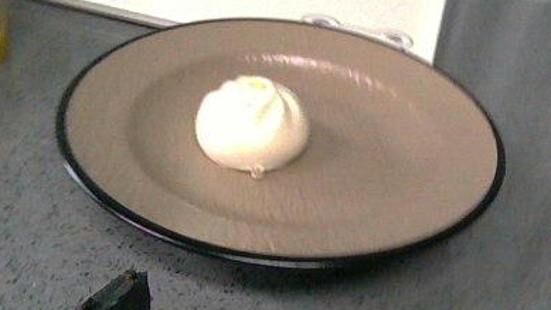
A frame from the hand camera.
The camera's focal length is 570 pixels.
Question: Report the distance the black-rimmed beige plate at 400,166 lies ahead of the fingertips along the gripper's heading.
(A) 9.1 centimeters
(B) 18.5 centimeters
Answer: (B) 18.5 centimeters

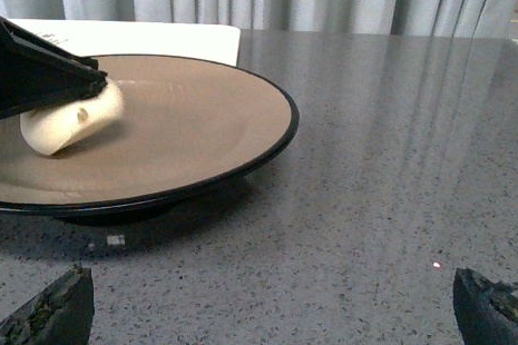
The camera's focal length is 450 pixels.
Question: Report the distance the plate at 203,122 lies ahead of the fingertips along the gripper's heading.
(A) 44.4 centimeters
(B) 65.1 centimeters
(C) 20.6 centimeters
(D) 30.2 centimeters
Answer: (C) 20.6 centimeters

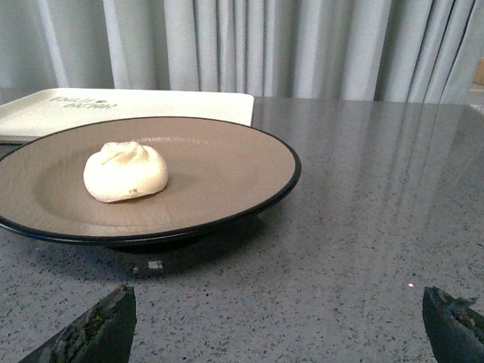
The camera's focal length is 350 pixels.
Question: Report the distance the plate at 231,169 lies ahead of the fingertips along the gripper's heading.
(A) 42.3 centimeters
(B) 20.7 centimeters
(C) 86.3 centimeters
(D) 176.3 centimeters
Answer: (B) 20.7 centimeters

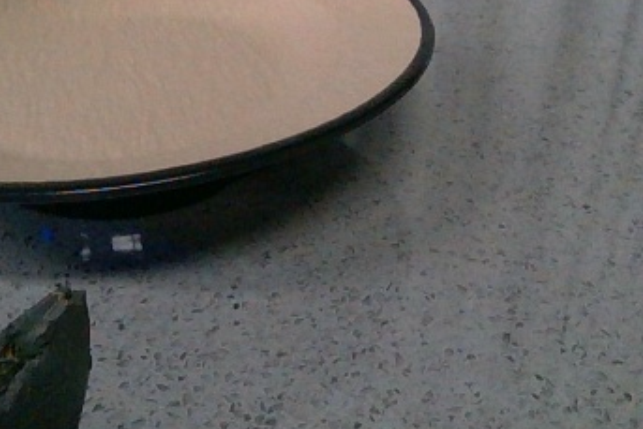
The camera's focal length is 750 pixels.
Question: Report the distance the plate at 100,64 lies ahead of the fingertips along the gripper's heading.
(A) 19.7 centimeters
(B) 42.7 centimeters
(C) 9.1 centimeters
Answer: (A) 19.7 centimeters

